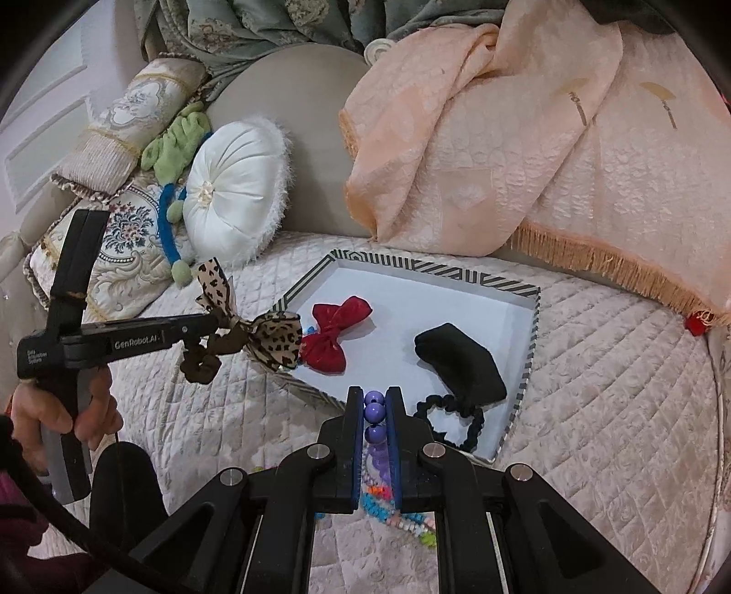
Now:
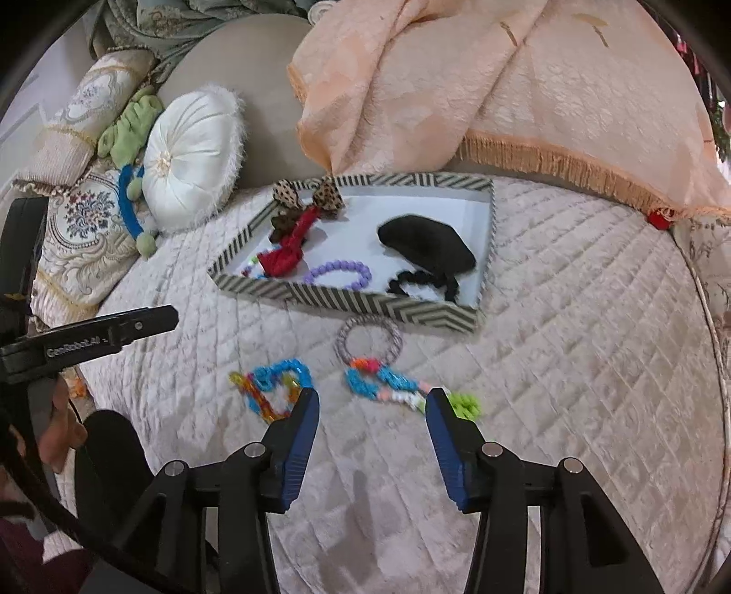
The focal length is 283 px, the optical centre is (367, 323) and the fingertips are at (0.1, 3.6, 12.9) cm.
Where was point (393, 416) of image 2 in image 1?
[397, 539]
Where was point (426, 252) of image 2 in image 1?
[458, 373]
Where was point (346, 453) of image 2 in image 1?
[351, 560]
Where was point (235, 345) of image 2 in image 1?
[260, 430]
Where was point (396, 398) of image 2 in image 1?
[403, 526]
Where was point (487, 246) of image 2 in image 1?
[521, 368]
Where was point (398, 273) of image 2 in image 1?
[427, 395]
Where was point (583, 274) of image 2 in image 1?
[608, 408]
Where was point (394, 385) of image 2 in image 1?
[404, 514]
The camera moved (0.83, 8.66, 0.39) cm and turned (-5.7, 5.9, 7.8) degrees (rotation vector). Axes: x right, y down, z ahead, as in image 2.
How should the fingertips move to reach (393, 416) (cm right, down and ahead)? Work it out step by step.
Same point in image 1: (397, 539)
Lens distortion: too large to triangulate
Depth by eye ≈ 20.0 cm
Right of the camera ≈ 1.9 cm
Down from the camera ≈ 6.9 cm
Offset = (right, down, depth) - fingertips = (1.9, 6.9, 20.0) - (0.1, 3.6, 12.9) = (1.8, 3.3, 7.1) cm
Between the fingers? no
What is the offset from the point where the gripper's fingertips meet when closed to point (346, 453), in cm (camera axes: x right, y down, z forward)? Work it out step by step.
Same point in image 1: (351, 560)
Lens distortion: too large to triangulate
Depth by eye ≈ 18.9 cm
Right of the camera ≈ -1.5 cm
Down from the camera ≈ 9.3 cm
Offset = (right, down, depth) - fingertips = (-1.5, 9.3, 18.9) - (0.1, 3.6, 12.9) = (-1.6, 5.7, 6.0) cm
Between the fingers? no
